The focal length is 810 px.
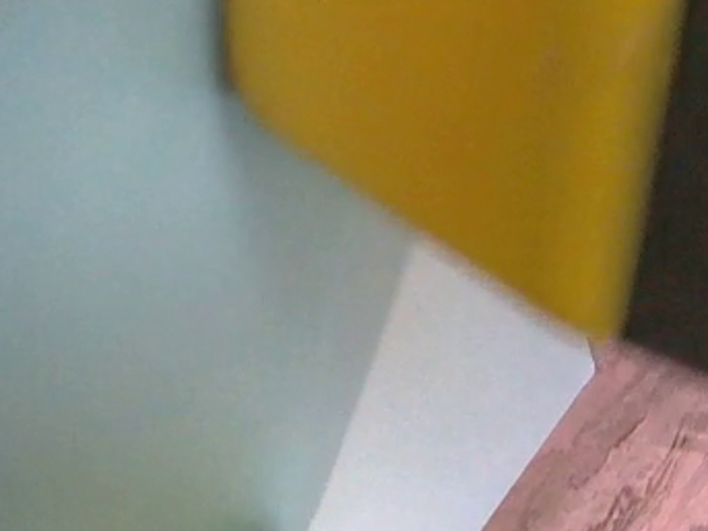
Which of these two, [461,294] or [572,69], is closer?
[572,69]

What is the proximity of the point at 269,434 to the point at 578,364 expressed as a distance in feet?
0.229

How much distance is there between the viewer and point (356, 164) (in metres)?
0.064

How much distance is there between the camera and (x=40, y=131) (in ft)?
0.206

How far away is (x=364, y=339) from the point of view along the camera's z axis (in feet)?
0.324

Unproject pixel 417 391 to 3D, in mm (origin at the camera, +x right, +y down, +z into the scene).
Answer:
(8, 17, 109)

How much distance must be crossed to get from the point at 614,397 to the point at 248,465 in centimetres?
8.9

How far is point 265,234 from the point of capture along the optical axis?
8.4 cm

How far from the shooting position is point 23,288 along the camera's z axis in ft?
0.211

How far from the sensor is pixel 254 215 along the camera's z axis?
82 mm

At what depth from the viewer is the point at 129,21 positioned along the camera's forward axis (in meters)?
0.067

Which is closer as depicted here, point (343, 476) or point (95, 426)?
point (95, 426)

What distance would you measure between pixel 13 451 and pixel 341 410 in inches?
1.65

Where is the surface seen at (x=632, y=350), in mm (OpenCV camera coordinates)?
(18, 6, 55)

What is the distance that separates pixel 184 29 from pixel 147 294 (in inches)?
0.95

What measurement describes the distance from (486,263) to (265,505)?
4.7cm

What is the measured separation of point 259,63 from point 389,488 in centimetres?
6.2

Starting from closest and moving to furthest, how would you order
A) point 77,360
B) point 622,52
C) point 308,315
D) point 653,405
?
point 622,52
point 77,360
point 308,315
point 653,405

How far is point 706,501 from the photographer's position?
0.681 feet

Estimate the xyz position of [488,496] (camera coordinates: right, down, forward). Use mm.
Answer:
(20, 36, 128)

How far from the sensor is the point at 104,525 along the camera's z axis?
0.075 m

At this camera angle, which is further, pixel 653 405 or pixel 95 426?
pixel 653 405

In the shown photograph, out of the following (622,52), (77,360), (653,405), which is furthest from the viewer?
(653,405)
